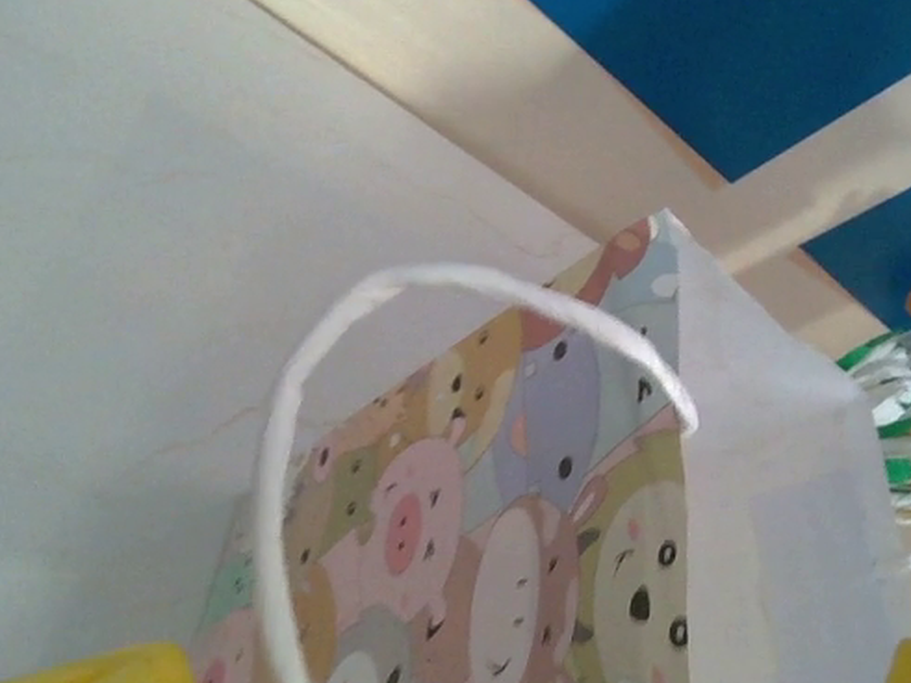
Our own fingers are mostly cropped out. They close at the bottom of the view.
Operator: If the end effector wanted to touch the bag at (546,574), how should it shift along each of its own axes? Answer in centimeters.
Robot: Right 0.2 cm; down 3.7 cm; forward 6.7 cm.
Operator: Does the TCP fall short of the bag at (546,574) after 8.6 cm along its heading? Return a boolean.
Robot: False
